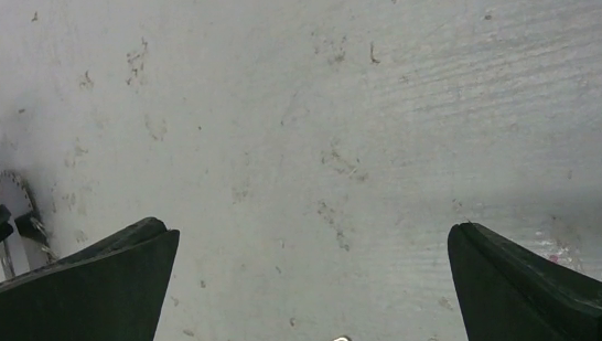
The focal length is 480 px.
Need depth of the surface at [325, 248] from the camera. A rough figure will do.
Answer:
257 millimeters
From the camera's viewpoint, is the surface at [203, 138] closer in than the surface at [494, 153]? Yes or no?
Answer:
no
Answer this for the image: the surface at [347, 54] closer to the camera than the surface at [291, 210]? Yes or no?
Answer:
yes
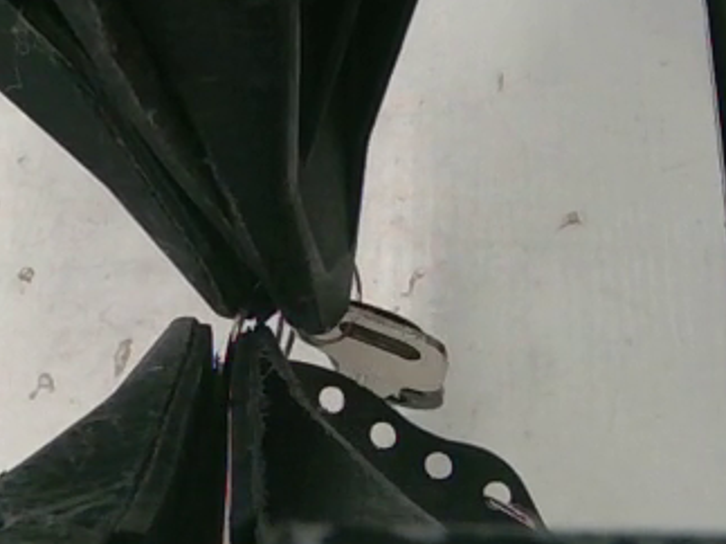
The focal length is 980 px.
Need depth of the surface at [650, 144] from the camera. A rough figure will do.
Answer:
266 millimeters
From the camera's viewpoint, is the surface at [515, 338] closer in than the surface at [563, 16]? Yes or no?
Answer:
yes
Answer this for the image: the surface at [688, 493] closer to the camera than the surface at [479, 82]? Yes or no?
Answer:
yes
